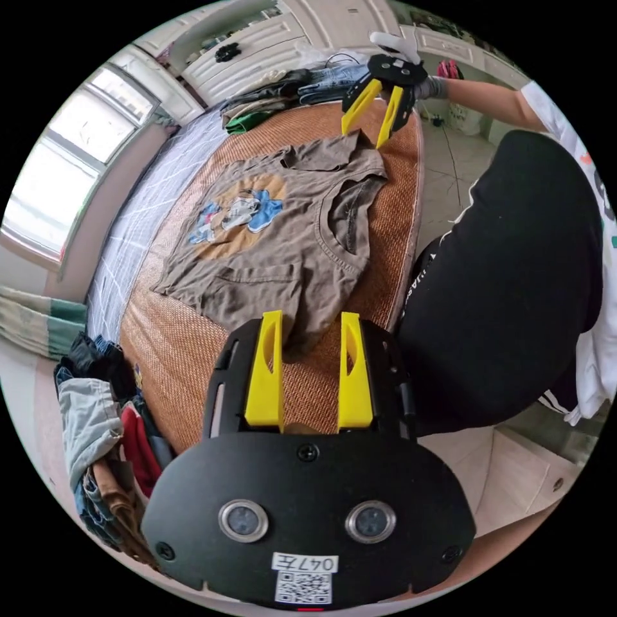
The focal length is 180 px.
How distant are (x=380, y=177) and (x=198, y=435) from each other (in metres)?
1.618

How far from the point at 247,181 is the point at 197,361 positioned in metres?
1.201

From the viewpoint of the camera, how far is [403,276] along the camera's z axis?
64.8 centimetres

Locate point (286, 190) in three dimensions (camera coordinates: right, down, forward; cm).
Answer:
(-13.1, -68.2, 85.9)

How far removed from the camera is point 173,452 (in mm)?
737

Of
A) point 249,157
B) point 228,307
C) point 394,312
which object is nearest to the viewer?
point 394,312

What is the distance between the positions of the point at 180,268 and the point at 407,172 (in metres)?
1.516

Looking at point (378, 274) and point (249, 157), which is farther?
point (249, 157)

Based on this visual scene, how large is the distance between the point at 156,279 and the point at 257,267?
1097 mm

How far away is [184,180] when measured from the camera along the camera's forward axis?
5.118ft

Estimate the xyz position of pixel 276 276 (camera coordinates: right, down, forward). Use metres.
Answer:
(-0.148, -0.164, 0.756)

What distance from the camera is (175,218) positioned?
1.304 m

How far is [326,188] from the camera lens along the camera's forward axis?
77.4 cm

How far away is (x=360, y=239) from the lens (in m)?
0.679

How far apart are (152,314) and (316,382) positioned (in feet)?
4.379

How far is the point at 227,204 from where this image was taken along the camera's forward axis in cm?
103.2

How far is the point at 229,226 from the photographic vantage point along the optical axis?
95.5 cm

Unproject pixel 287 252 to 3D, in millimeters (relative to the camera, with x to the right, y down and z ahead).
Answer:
(-101, -272, 763)

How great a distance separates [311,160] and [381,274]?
87.0cm

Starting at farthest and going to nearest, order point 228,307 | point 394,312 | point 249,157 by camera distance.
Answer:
point 249,157 > point 228,307 > point 394,312

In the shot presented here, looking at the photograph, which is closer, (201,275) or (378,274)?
(378,274)

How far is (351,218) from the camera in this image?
703 mm
